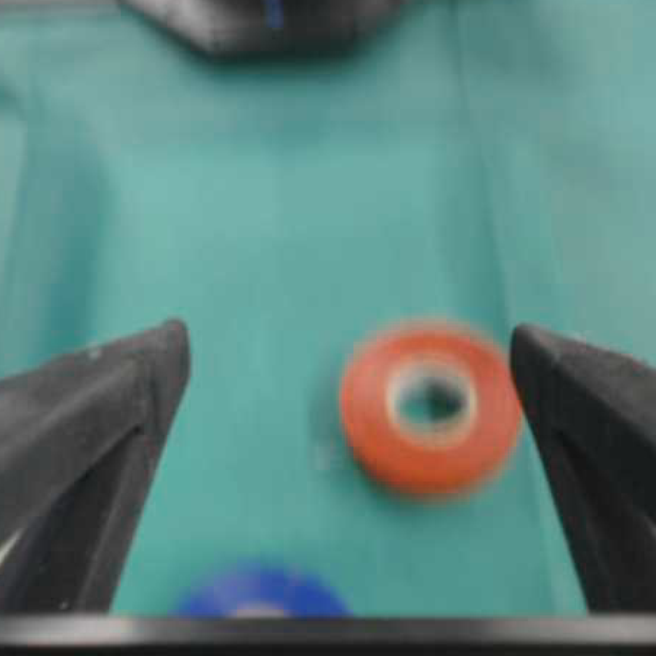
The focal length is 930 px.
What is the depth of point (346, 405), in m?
0.375
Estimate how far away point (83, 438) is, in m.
0.118
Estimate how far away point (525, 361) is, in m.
0.159
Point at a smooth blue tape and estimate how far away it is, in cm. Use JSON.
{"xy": [252, 589], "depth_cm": 33.6}
